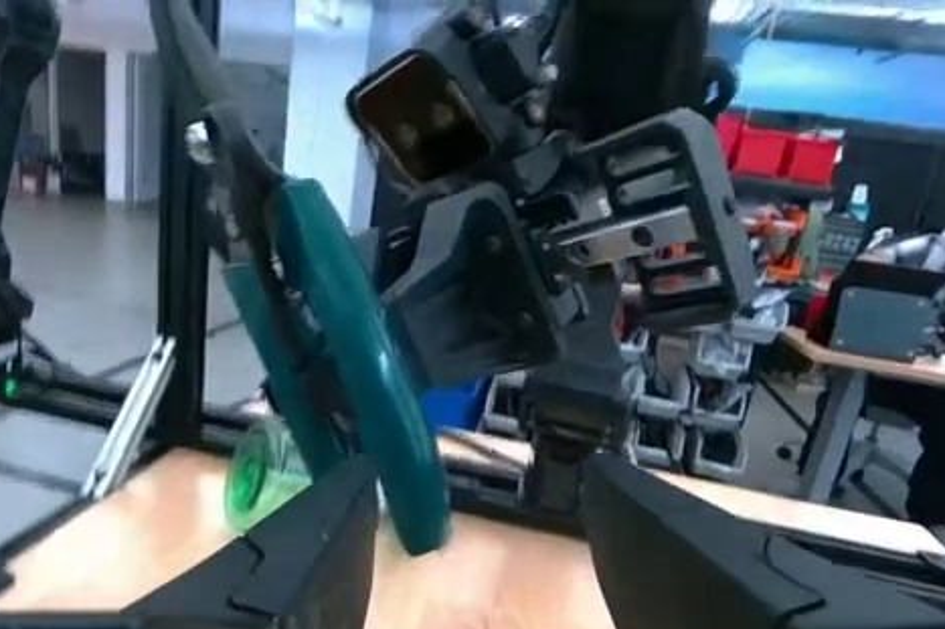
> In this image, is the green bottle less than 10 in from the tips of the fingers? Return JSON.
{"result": false}
